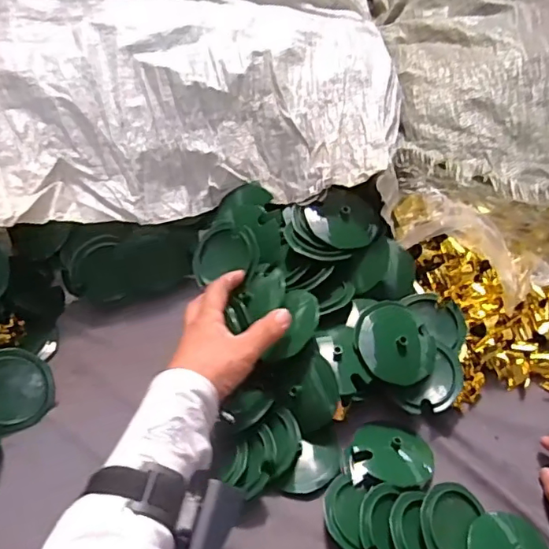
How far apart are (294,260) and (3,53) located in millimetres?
358

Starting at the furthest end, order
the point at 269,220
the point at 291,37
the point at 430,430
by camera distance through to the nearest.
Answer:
the point at 291,37, the point at 269,220, the point at 430,430

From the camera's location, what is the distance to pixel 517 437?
1.653 ft

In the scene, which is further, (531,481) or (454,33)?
(454,33)

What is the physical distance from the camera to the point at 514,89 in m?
0.66

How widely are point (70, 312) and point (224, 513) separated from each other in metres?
0.32

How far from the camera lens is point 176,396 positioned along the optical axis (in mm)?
403

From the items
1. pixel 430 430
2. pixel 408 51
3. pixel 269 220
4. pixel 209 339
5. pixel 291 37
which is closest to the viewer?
pixel 209 339

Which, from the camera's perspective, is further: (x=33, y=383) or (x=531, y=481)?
(x=33, y=383)

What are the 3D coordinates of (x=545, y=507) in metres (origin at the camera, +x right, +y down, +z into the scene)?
(0.241, 0.208, 0.447)

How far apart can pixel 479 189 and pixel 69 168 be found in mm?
429

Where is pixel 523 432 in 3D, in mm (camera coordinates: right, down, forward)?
(247, 158, 507)

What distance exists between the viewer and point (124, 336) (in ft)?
1.89

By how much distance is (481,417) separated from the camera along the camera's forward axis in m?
0.52

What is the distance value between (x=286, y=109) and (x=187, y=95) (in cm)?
10.5

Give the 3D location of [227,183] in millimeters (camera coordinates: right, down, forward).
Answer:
(-50, -95, 602)

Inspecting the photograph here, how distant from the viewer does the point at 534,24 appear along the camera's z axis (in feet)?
2.39

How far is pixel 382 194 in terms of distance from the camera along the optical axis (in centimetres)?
57.1

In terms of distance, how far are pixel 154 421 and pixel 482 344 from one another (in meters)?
0.34

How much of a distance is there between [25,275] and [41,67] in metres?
0.21

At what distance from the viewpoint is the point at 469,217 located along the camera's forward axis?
538mm

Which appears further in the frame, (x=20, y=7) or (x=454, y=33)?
(x=454, y=33)

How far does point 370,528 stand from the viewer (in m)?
0.41
